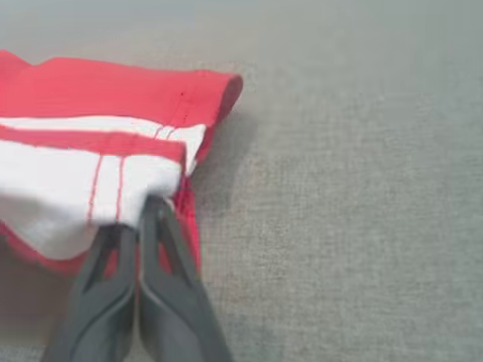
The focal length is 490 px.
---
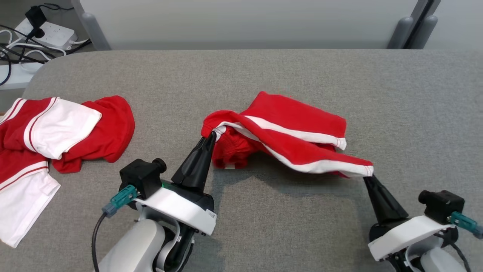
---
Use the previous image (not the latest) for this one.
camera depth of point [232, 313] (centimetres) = 16.3
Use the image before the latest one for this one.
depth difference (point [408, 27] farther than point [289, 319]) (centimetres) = 11.4
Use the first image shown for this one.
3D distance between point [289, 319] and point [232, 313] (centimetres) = 1.8
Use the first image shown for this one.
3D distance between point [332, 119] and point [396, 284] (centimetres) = 8.6
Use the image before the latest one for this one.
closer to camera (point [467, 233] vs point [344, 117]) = point [467, 233]
